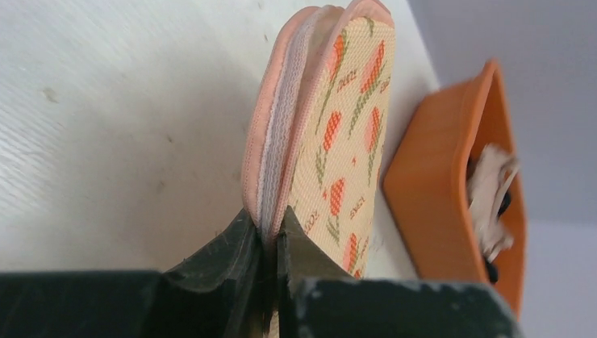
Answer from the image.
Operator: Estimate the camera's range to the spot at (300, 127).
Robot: 12.7 cm
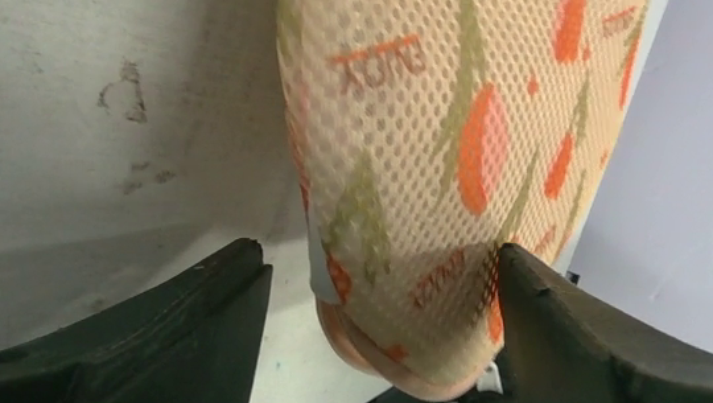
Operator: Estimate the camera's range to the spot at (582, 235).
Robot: 71.3 cm
